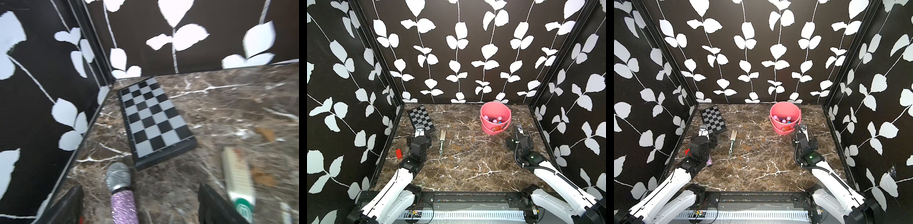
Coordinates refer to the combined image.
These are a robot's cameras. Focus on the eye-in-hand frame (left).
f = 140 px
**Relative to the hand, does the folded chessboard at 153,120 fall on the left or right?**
Right

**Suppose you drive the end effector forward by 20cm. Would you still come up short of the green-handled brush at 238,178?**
No

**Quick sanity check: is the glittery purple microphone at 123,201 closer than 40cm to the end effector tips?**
Yes

